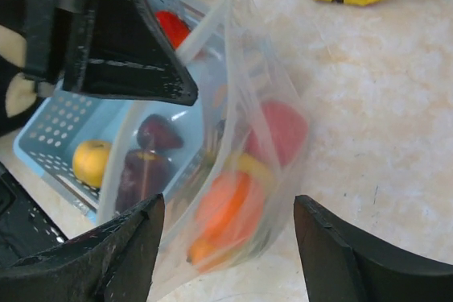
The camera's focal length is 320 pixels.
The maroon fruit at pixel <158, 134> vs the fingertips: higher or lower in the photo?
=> higher
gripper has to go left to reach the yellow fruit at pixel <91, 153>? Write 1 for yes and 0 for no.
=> 1
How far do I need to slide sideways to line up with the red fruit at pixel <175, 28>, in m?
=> 0.082 m to the left
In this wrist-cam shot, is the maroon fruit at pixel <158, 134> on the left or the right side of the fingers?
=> left
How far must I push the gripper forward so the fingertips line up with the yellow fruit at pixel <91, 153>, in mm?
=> approx. 181 mm
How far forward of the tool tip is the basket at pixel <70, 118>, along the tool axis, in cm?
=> approx. 24.5 cm
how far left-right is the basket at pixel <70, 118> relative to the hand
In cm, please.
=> 23.5 cm to the left
